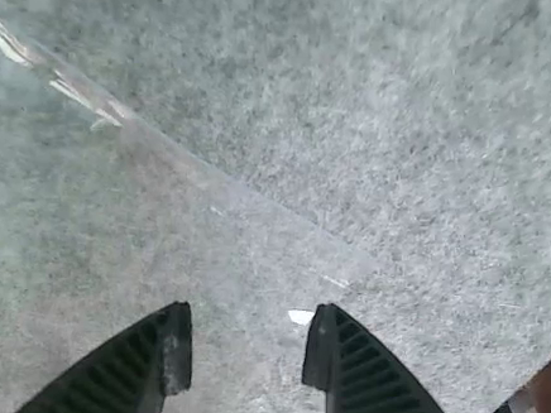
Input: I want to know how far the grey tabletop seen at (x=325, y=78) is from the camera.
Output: About 6.8 inches
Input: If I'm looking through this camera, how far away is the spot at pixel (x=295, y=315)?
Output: About 8.3 inches
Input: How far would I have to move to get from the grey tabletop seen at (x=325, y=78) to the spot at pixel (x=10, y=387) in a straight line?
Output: About 6.8 inches
